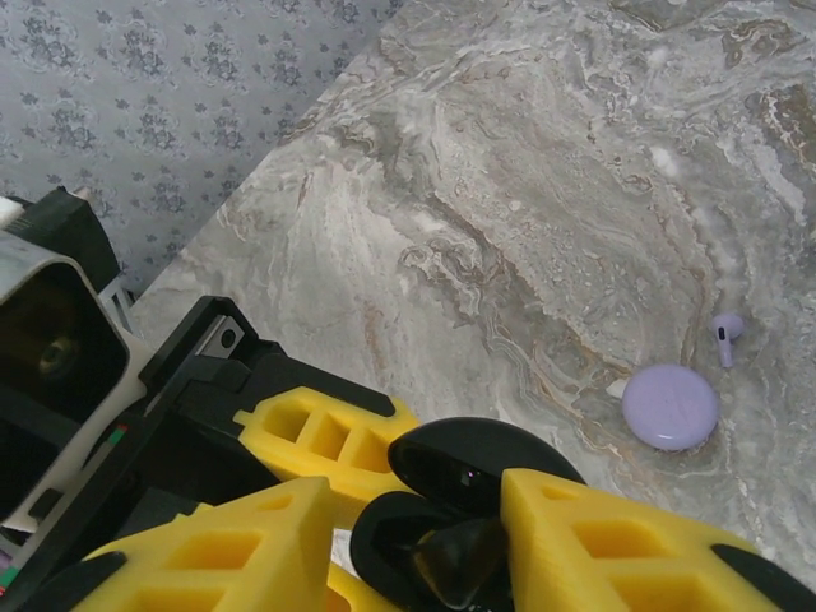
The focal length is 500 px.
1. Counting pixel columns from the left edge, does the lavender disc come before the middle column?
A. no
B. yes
A
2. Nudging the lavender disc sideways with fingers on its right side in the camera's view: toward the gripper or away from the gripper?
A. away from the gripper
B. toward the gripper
B
